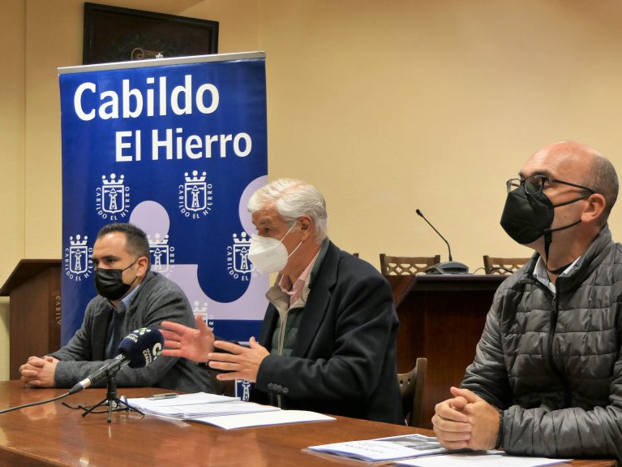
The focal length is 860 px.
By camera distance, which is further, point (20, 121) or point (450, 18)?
point (450, 18)

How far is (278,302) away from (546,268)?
3.26 feet

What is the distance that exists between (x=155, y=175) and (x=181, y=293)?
2.50 feet

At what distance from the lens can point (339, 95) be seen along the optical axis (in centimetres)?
710

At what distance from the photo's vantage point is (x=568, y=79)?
8084mm

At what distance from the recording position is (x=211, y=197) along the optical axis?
358 centimetres

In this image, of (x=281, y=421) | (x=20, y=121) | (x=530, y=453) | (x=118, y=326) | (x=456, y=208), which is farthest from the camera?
(x=456, y=208)

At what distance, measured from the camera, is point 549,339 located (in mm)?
1879

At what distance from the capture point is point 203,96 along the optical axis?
3.60m

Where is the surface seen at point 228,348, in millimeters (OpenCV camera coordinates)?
(-222, 309, 2325)

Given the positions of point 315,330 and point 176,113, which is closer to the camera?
point 315,330

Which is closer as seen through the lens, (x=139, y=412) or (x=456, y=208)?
(x=139, y=412)

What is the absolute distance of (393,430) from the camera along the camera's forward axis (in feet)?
6.29

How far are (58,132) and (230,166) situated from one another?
10.0ft

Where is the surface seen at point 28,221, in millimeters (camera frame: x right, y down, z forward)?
(-1977, -85, 6112)

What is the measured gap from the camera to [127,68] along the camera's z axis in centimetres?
371

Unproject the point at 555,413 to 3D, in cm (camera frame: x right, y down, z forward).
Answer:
(47, 35, 164)

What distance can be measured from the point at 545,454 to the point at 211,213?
2.21m

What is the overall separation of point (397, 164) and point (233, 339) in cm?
392

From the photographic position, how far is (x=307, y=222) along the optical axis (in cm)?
275

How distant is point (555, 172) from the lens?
6.46ft

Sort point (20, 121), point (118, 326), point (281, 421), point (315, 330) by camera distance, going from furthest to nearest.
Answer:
point (20, 121) > point (118, 326) > point (315, 330) > point (281, 421)

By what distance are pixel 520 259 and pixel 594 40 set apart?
9.01 feet
